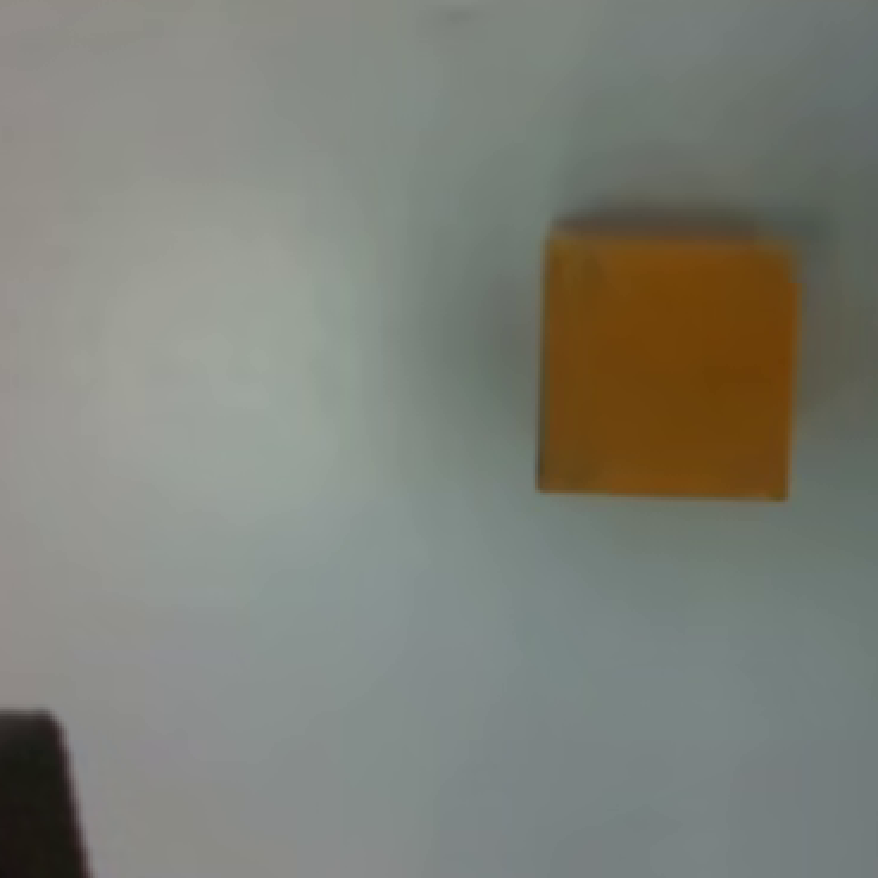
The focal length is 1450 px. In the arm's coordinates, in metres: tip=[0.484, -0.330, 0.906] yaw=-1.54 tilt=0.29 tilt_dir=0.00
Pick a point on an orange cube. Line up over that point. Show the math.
Orange cube: at (669, 365)
Going straight down, the gripper lands at: (594, 517)
Gap right in the image ~ 0.011 m
Gap up in the image ~ 0.024 m
Image right, in the arm's axes = (cos(yaw), sin(yaw)) = (cos(-1.54), sin(-1.54)) = (0.031, -1.000)
Image up, in the arm's axes = (-sin(yaw), cos(yaw)) = (1.000, 0.031)
Move = gap right * image right + gap up * image up = 0.011 * (0.031, -1.000) + 0.024 * (1.000, 0.031) = (0.024, -0.010) m
Target = tip + move = (0.484, -0.330) + (0.024, -0.010) = (0.508, -0.340) m
Distance to move = sqrt(0.024**2 + (-0.010)**2) = 0.026 m
Lined up before the move (within 0.02 m)? 0.026 >= 0.02, so no
